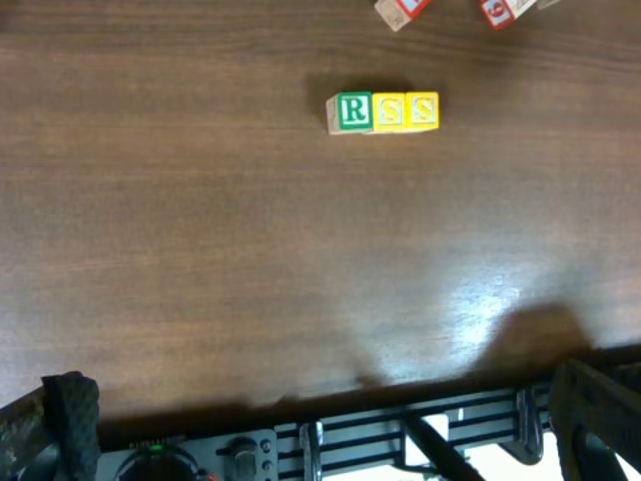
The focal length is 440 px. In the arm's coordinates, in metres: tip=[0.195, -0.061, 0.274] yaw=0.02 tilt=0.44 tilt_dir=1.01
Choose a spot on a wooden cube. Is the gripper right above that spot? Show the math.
Wooden cube: pixel (350, 104)
Spot straight below the gripper: (226, 249)
Offset right in the image ≈ 0.098 m
Offset up in the image ≈ 0.120 m
Image right, in the arm's axes = (cos(yaw), sin(yaw)) = (cos(0.02), sin(0.02)) = (1.000, 0.020)
Image up, in the arm's axes = (-sin(yaw), cos(yaw)) = (-0.020, 1.000)
Move = offset right × image right + offset up × image up = 0.098 × (1.000, 0.020) + 0.120 × (-0.020, 1.000) = (0.096, 0.122) m
Target = tip + move = (0.195, -0.061) + (0.096, 0.122) = (0.291, 0.061) m
Length of the move = √(0.096² + 0.122²) = 0.155 m
Lined up (within 0.02 m)? 0.155 ≥ 0.02, so no
